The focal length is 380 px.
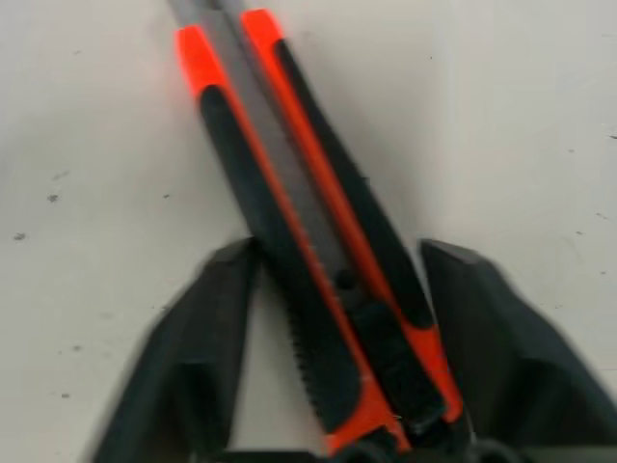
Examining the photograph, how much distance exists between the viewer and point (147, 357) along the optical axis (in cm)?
6.5

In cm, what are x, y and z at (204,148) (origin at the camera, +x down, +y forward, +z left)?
(-2.2, 10.1, 2.8)

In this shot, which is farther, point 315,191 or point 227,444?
point 315,191

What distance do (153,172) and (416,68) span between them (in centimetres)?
8.3

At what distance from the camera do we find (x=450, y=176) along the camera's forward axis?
112 millimetres

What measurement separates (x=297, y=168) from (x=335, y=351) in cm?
4.7

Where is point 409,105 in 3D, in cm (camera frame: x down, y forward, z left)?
(-3.8, 11.3, -3.0)

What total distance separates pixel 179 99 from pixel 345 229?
0.057 m

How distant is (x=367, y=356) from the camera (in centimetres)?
8.7

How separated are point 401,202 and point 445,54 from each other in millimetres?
52

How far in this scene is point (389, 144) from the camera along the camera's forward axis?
110 millimetres

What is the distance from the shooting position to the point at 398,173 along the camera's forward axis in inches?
4.29

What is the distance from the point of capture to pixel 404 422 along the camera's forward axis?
82 millimetres

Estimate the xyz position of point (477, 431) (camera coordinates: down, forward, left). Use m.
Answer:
(0.039, 0.072, -0.033)

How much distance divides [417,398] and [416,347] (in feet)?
0.036

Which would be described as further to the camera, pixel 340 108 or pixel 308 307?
pixel 340 108

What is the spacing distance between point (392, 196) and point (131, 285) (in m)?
0.072

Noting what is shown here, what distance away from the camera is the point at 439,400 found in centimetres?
8.3

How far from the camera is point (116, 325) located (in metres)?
0.090

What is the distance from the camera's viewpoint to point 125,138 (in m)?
0.097
